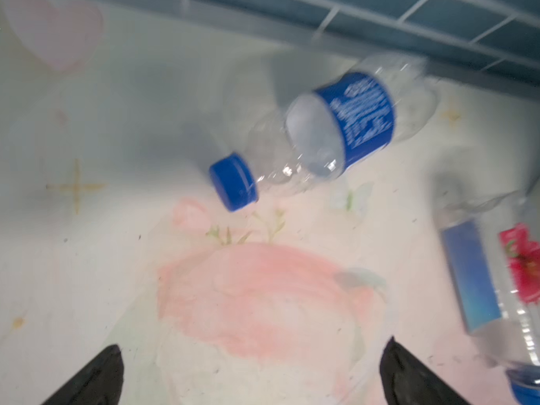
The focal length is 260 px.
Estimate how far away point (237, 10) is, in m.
0.220
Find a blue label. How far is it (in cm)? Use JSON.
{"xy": [358, 101], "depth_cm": 15.6}
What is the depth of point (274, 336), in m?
0.189
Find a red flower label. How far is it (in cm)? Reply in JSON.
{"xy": [526, 253], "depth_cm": 19.6}
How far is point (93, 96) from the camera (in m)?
0.169
